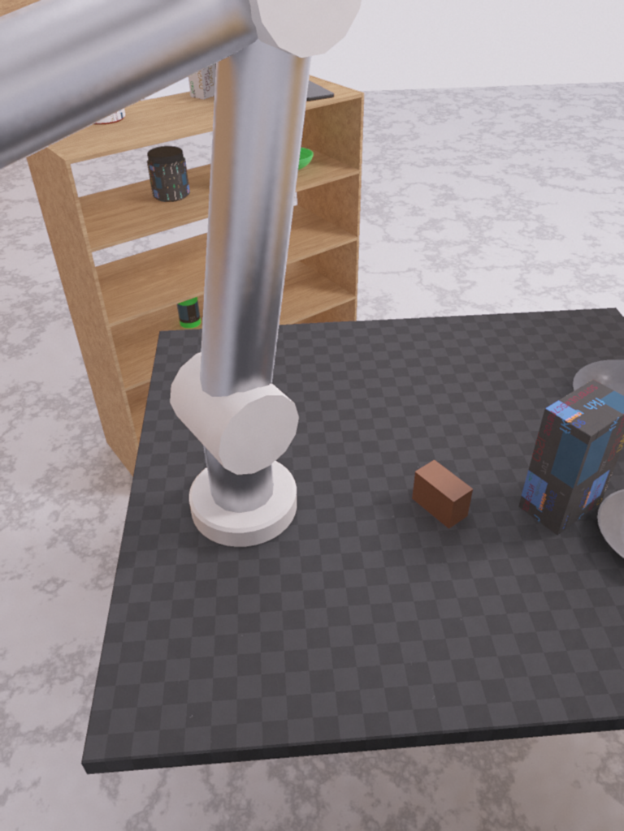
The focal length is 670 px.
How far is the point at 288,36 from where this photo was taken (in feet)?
1.77

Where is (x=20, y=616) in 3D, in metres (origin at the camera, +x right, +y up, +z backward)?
(-0.655, -0.452, -1.516)

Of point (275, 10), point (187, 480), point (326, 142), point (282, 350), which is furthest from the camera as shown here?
point (326, 142)

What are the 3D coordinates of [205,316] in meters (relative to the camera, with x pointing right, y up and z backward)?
(-0.113, 0.106, -0.718)

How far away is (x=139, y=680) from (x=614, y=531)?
1.989ft

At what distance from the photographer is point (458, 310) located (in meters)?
2.50

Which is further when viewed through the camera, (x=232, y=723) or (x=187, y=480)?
(x=187, y=480)

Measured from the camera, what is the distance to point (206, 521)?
854mm

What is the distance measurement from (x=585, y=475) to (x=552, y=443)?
57 millimetres

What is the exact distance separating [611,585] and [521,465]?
0.710 feet

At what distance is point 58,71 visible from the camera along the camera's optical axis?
0.45 metres

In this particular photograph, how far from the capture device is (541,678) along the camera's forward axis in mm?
722

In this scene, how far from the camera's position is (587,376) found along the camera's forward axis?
110.5 centimetres

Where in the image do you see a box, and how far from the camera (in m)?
(574,456), 0.793 m

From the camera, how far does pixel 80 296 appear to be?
1.53m

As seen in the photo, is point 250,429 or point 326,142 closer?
point 250,429

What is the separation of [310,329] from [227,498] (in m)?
0.50

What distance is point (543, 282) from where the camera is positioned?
2.65 metres
